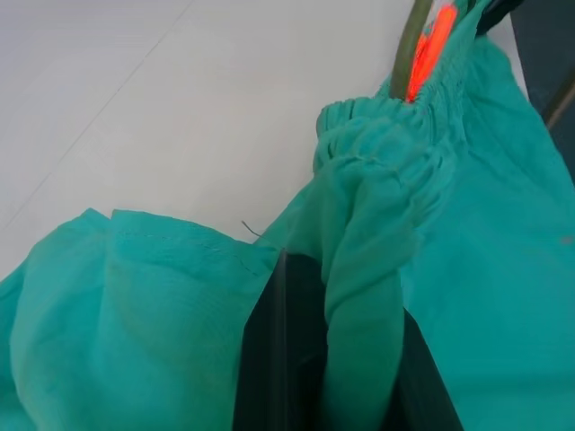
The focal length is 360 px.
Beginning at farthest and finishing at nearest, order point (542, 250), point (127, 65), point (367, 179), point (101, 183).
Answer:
point (127, 65), point (101, 183), point (542, 250), point (367, 179)

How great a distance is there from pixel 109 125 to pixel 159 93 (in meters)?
0.053

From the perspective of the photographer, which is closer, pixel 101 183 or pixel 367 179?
pixel 367 179

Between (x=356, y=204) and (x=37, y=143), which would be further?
(x=37, y=143)

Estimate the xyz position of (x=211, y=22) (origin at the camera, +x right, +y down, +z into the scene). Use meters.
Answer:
(-0.082, -0.212, 0.383)

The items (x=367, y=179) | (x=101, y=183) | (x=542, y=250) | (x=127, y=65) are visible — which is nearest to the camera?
(x=367, y=179)

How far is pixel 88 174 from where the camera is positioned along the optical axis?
27.2cm

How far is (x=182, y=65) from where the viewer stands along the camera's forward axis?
34.3 cm

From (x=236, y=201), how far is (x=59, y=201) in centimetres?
13.2

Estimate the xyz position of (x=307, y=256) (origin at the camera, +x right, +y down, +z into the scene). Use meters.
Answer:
(0.004, 0.008, 0.070)

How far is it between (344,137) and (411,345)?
0.044m

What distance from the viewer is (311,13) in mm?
387

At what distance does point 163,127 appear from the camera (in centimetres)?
29.8

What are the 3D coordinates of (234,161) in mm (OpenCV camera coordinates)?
(-41, -43, 275)

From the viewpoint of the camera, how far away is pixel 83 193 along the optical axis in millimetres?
263

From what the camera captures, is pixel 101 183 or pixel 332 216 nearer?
pixel 332 216

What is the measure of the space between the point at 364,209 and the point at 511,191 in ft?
0.675

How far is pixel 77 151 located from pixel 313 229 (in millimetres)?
282

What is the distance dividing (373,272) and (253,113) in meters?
0.266

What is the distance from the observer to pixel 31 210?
10.04 inches

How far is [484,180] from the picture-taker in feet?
0.749

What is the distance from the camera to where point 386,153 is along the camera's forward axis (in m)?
0.075

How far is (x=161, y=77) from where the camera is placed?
33.4cm
